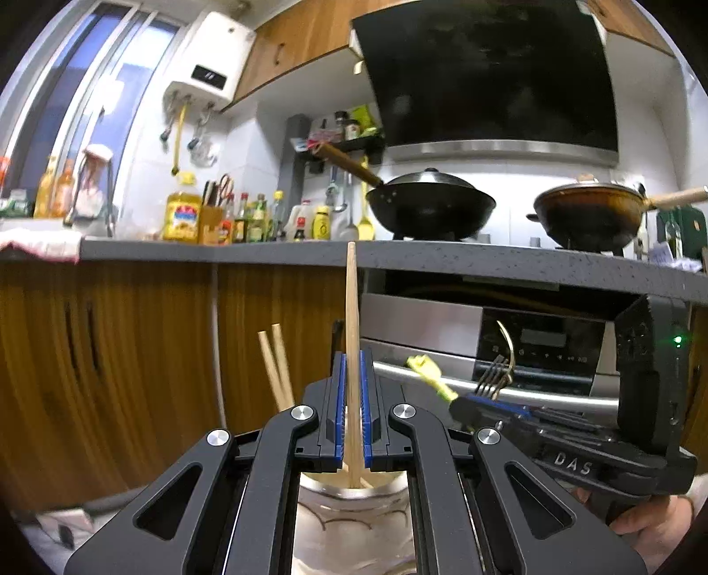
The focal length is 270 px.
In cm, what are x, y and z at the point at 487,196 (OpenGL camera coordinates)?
(32.0, 23.2, -57.2)

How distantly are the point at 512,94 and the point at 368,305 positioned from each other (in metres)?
0.855

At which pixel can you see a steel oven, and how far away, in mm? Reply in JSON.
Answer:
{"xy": [544, 339], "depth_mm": 310}

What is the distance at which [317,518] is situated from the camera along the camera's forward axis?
100mm

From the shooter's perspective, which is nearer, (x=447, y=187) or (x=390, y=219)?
(x=447, y=187)

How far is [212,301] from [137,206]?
2.175 feet

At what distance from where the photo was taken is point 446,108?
74.7cm

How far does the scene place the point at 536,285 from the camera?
40.1 centimetres

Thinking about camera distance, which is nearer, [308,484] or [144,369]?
[308,484]

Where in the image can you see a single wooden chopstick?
[351, 310]

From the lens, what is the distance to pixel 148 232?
846 mm

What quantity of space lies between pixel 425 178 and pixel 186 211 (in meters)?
0.900

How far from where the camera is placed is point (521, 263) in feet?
0.984

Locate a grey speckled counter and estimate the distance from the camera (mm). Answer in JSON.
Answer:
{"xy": [266, 250], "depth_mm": 546}

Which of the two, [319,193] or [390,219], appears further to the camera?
[319,193]

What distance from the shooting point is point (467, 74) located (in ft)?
2.096

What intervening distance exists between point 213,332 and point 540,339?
79.2 cm

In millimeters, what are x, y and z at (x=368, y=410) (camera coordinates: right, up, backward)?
(5, -40, -86)

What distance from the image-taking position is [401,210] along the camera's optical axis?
626 mm

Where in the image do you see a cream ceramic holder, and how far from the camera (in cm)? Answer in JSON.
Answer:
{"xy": [350, 509], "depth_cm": 9.8}

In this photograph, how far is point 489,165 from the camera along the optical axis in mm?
823
